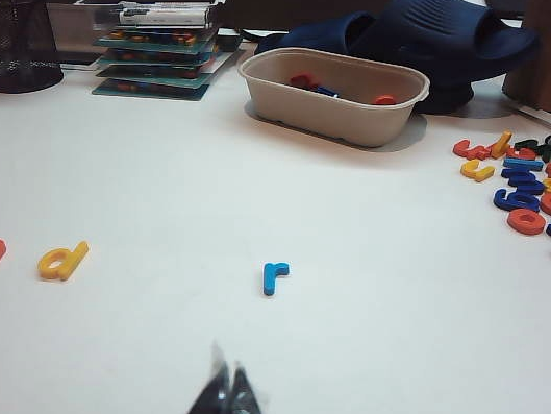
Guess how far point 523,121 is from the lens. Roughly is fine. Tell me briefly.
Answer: Estimated at 20 in.
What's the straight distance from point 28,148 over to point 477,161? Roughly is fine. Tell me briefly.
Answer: approx 16 in
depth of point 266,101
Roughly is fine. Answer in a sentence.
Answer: Point 266,101 sits about 19 in away.
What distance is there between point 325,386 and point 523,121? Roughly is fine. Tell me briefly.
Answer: Somewhere around 15 in.
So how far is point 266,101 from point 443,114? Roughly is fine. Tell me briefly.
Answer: Roughly 8 in.
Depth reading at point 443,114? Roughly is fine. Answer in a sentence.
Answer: It's about 20 in away.
